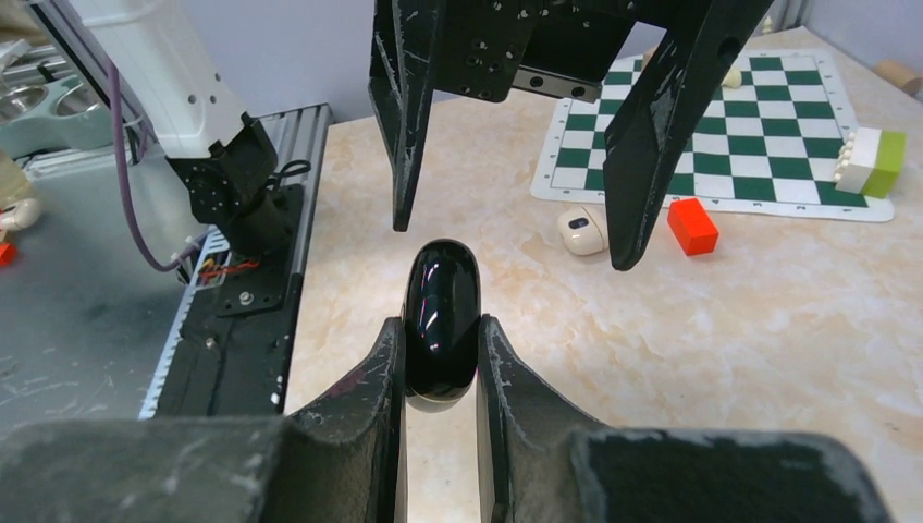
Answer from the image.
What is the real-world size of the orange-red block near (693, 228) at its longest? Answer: Approx. 0.055 metres.
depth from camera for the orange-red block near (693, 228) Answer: Approx. 0.422 metres.
